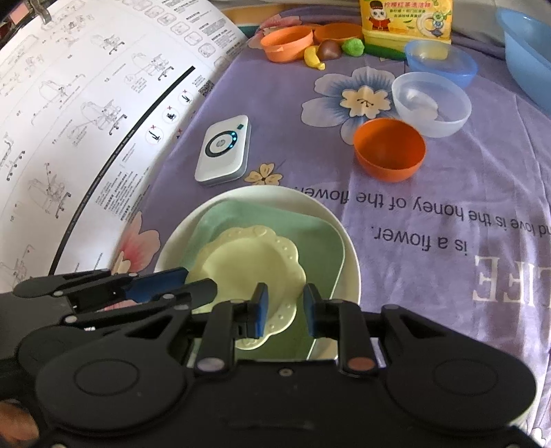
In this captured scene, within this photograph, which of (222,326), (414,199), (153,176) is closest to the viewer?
(222,326)

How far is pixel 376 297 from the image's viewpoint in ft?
0.599

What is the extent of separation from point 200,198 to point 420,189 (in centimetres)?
22.9

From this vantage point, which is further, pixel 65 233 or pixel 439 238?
pixel 65 233

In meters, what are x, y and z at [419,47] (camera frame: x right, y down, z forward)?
(0.189, -0.254, 0.256)

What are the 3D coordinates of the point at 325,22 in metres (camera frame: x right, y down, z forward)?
(0.080, -0.404, 0.380)

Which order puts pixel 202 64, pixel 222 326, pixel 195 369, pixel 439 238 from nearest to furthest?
pixel 195 369
pixel 222 326
pixel 439 238
pixel 202 64

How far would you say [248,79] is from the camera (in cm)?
36.1

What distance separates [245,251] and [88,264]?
280 millimetres

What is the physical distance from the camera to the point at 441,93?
238 mm

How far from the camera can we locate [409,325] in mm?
75

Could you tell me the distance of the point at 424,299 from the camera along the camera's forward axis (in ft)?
0.561

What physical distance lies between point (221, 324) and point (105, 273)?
0.482ft

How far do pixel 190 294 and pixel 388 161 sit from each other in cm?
20.6

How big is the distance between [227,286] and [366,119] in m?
0.234

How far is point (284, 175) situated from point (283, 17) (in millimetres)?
427

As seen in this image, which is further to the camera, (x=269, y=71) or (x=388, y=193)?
(x=269, y=71)

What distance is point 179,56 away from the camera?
1.253ft

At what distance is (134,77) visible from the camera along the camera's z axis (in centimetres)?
32.8

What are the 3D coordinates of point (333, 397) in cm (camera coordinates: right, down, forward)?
(1.0, 3.6, 4.5)

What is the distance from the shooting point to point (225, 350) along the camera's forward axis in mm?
61

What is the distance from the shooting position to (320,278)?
0.189 m

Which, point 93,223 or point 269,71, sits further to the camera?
point 269,71
